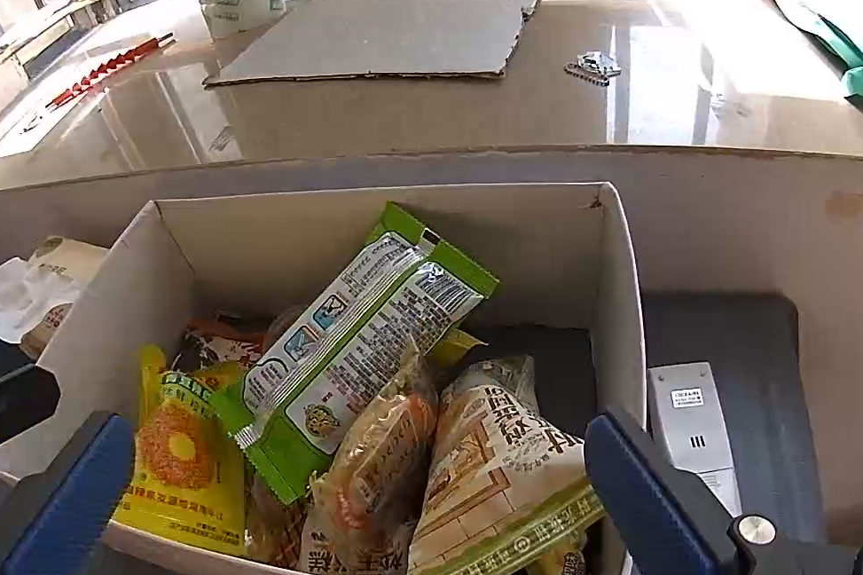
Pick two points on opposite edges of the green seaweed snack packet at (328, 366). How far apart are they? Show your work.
Actual size ≈ 15.0 cm
Endpoints: (247, 455), (445, 241)
Size in pixels = √((445 − 247)² + (455 − 241)²) = 292 px
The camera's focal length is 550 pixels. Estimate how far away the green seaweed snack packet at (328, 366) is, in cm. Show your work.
Distance from the camera = focal length × actual size / size in pixels = 550 × 15.0 / 292 = 28.3 cm
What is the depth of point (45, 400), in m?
0.158
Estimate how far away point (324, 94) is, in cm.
40.4
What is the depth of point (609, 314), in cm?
26.1
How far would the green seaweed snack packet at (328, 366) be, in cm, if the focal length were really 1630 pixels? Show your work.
Distance from the camera = focal length × actual size / size in pixels = 1630 × 15.0 / 292 = 83.7 cm
